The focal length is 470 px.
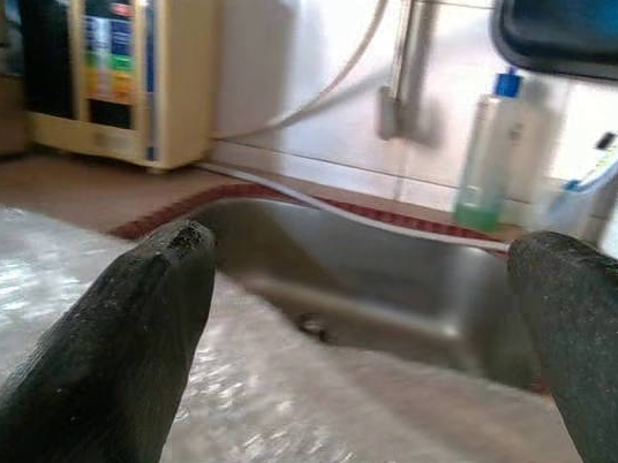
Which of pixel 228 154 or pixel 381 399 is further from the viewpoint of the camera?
pixel 228 154

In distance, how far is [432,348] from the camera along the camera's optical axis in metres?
0.618

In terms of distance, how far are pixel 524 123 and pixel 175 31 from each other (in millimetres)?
465

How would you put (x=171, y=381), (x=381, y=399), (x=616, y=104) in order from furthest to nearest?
(x=616, y=104), (x=381, y=399), (x=171, y=381)

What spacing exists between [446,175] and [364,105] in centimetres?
16.3

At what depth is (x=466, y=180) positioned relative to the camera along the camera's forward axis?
0.623 m

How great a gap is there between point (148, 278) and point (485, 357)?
0.561 metres

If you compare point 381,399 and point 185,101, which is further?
point 185,101

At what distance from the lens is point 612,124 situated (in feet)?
1.955

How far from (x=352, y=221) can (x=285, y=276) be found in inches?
5.46

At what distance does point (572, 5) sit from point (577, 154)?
0.198 metres

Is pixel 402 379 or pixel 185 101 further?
pixel 185 101

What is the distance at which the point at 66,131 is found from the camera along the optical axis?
2.100ft

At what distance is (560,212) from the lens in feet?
1.899

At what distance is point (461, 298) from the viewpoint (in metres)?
0.620

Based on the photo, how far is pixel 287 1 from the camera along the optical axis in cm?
67.4

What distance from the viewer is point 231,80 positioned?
0.733 m

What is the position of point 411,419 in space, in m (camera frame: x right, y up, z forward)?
(0.052, -0.096, 0.236)

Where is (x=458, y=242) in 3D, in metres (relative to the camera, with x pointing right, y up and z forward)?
(0.196, -0.013, 0.600)

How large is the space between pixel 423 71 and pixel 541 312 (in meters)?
0.619

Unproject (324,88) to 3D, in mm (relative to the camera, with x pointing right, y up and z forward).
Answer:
(23, 220, 687)

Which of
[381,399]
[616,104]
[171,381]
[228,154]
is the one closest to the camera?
[171,381]

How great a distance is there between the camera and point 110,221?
0.501 metres
